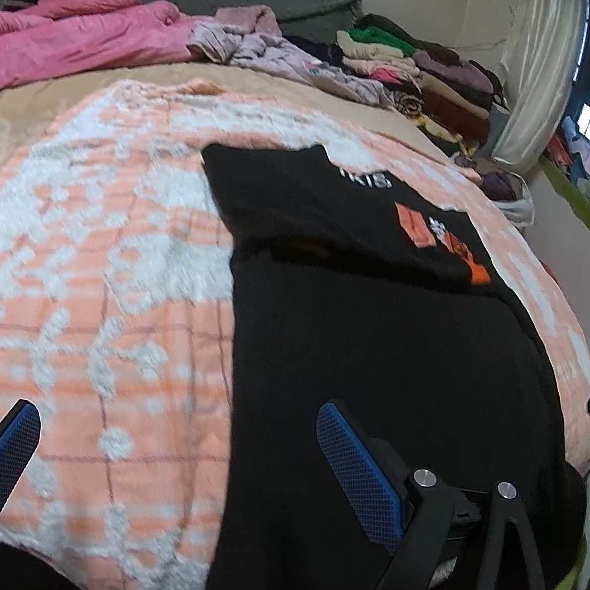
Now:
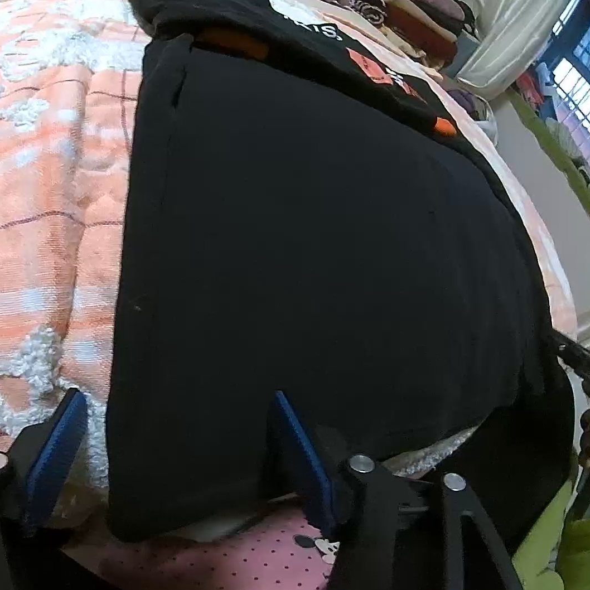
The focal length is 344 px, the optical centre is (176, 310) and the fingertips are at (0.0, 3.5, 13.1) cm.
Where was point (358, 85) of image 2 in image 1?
[404, 269]
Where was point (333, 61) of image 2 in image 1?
[385, 253]
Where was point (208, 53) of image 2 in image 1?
[283, 267]
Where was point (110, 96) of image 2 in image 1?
[211, 338]
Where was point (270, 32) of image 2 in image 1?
[333, 238]
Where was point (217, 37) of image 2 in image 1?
[289, 248]
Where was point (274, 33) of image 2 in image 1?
[336, 239]
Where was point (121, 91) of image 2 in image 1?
[218, 330]
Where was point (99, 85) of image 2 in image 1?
[201, 324]
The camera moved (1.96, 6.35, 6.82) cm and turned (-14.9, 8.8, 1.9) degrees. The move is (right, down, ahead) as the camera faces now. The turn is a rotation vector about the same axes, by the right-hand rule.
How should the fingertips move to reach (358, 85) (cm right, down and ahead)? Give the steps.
Same point in image 1: (404, 269)
Lens distortion: too large to triangulate
Depth ~ 19.4 cm
Right of the camera ~ 13.9 cm
Down from the camera ~ -17.3 cm
From the fingertips = (right, down, depth) - fingertips = (13.9, -17.3, 19.4) - (0.0, 3.5, 13.1) = (13.9, -20.8, 6.3) cm
Between the fingers? no
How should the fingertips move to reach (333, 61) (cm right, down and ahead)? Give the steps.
Same point in image 1: (385, 253)
Lens distortion: too large to triangulate
Depth ~ 18.5 cm
Right of the camera ~ 11.6 cm
Down from the camera ~ -18.5 cm
From the fingertips = (right, down, depth) - fingertips = (11.6, -18.5, 18.5) - (0.0, 3.5, 13.1) = (11.6, -22.0, 5.4) cm
Between the fingers? no
